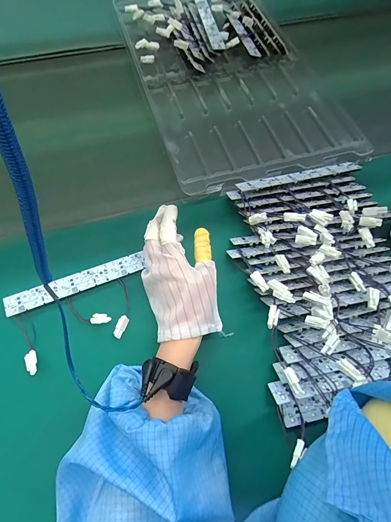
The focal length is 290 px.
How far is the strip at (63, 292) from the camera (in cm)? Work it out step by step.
Edges: (4, 314), (143, 266)
Real span ≈ 17.8 cm
Span in pixels = √((143 − 4)² + (314 − 266)²) = 147 px
Distance from the camera = focal length × real span ÷ span in pixels = 290 × 17.8 ÷ 147 = 35.1 cm
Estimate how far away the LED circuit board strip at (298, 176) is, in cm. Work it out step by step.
Edges: (237, 188), (360, 165)
Real span ≈ 18.4 cm
Span in pixels = √((360 − 237)² + (188 − 165)²) = 125 px
Distance from the camera = focal length × real span ÷ span in pixels = 290 × 18.4 ÷ 125 = 42.7 cm
